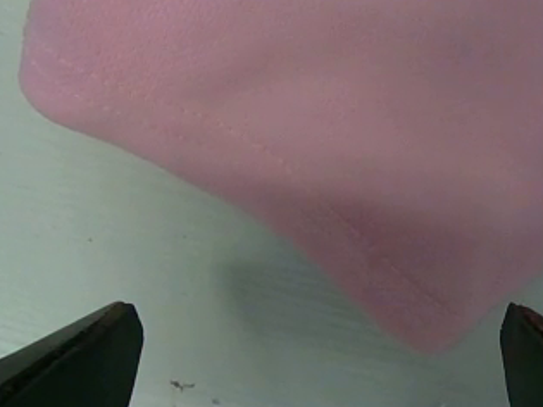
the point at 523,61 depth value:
14.3 cm
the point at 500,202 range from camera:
15.7 cm
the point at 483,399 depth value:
18.3 cm
